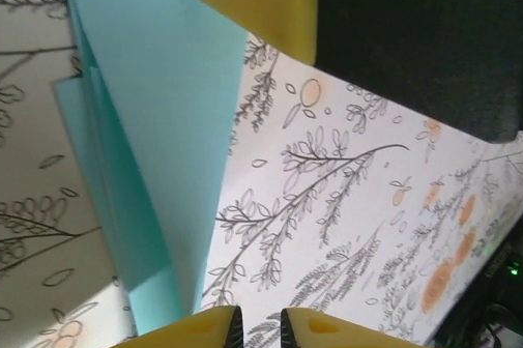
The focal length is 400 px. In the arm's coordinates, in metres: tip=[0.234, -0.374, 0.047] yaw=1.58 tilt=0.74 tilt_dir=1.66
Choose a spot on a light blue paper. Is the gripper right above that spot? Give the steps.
Light blue paper: pixel (132, 230)
Spot straight below the gripper: (189, 267)
Error right in the picture ≈ -0.015 m
Error up in the picture ≈ 0.018 m
Picture right, in the arm's axes = (cos(yaw), sin(yaw)) = (cos(1.58), sin(1.58)) = (-0.009, 1.000)
Picture up, in the arm's axes = (-sin(yaw), cos(yaw)) = (-1.000, -0.009)
Move = error right × picture right + error up × picture up = -0.015 × (-0.009, 1.000) + 0.018 × (-1.000, -0.009) = (-0.018, -0.015) m
Goal = tip + move = (0.234, -0.374) + (-0.018, -0.015) = (0.216, -0.389) m
Length of the move = √((-0.018)² + (-0.015)²) = 0.023 m
Lined up (within 0.02 m)? 0.023 ≥ 0.02, so no
